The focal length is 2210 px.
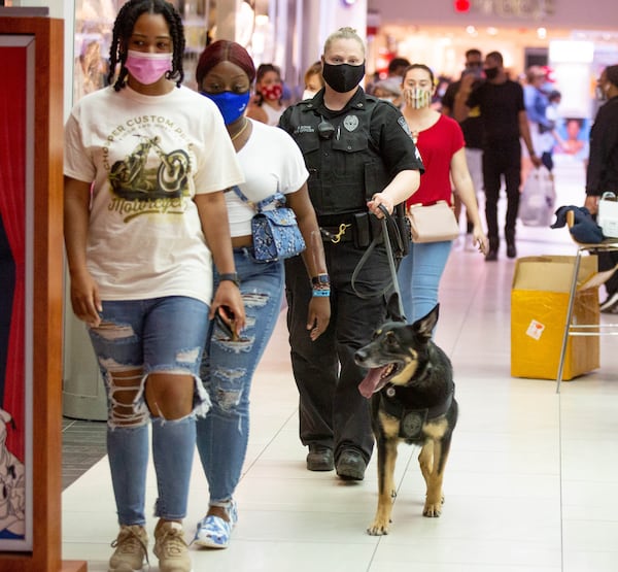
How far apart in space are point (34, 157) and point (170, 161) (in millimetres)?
413

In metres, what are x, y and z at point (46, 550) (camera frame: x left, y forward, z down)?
(0.69, 5.85, 0.70)

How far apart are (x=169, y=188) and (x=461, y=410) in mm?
4678

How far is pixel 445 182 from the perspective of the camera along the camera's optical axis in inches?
425

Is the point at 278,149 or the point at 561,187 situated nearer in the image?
the point at 278,149

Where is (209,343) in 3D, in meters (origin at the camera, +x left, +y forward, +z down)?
(0.30, 6.77, 0.18)

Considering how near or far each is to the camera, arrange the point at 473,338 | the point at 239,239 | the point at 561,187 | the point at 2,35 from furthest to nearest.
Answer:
1. the point at 561,187
2. the point at 473,338
3. the point at 239,239
4. the point at 2,35

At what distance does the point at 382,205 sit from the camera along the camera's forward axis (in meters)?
7.54

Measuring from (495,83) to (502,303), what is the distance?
5355 millimetres

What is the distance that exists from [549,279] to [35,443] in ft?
20.7

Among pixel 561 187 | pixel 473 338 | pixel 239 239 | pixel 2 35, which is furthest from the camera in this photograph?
pixel 561 187

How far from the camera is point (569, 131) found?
4371 cm

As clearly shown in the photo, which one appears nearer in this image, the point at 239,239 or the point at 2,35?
the point at 2,35

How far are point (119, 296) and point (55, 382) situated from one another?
0.30 meters

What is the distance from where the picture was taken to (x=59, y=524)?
599 centimetres

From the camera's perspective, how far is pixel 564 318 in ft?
38.3

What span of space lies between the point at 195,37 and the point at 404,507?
5695 millimetres

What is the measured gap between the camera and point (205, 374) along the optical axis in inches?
273

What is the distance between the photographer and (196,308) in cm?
604

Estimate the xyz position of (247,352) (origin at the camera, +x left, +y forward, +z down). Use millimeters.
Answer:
(185, 6674, 202)

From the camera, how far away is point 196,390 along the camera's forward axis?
6.11 meters

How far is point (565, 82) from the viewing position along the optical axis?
43580mm
